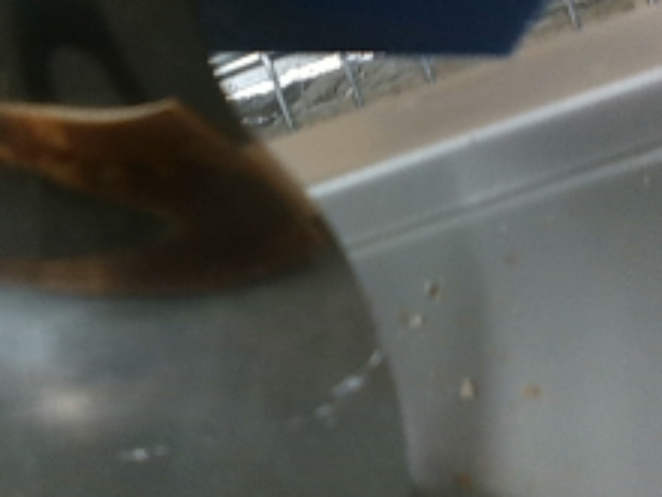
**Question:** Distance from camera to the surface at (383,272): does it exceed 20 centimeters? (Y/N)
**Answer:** N

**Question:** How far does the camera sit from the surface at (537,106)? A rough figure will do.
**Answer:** Around 12 centimeters.

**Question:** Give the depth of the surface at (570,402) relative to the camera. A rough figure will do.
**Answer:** Close to 12 centimeters.

